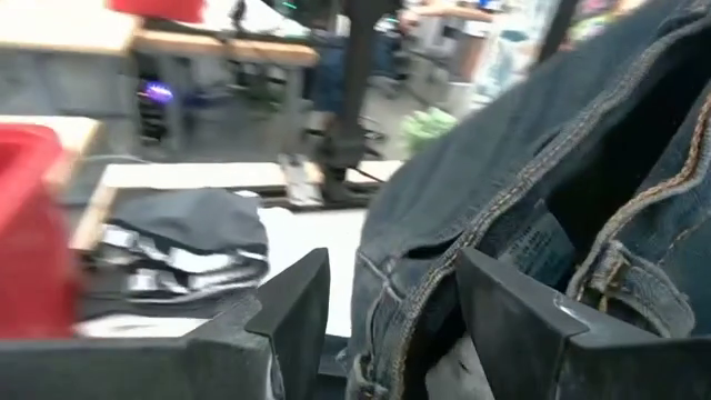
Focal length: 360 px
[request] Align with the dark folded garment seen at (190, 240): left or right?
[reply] Left
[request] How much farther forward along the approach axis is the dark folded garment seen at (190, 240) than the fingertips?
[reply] Roughly 30.9 cm
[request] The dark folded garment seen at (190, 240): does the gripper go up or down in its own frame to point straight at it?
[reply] Down
